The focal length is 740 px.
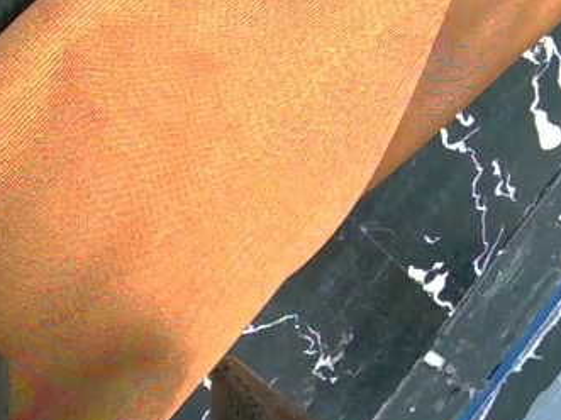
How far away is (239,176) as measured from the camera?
146 mm

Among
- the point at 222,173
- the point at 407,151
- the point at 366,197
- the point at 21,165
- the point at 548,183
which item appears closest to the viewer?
the point at 21,165

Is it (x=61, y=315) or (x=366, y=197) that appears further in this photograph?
(x=366, y=197)

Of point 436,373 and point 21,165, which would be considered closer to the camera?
point 21,165

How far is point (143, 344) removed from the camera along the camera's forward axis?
145mm

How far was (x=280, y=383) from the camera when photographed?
23.2 cm

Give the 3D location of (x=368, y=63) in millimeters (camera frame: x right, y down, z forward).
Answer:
(16, -28, 154)

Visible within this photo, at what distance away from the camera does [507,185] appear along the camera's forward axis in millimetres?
276

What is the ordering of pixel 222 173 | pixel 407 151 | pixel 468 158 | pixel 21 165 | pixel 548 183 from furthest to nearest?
pixel 548 183 → pixel 468 158 → pixel 407 151 → pixel 222 173 → pixel 21 165

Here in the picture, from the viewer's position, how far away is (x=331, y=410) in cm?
26.1

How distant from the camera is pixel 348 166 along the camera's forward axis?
0.528 ft

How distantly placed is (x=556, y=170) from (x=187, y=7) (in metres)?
0.203

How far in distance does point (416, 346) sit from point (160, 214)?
16.9 cm

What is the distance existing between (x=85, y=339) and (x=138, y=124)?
0.140 ft

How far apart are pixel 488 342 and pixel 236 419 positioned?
0.234 m

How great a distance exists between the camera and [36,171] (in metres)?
0.122

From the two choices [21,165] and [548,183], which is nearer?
[21,165]

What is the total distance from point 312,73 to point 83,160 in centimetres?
4.8

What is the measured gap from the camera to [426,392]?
305 mm

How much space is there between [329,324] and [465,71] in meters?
0.085

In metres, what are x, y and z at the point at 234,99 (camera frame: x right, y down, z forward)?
(-0.009, -0.020, 0.139)

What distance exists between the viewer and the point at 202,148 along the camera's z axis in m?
0.139

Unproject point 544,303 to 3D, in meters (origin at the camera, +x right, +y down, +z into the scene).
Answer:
(0.110, 0.041, 0.342)
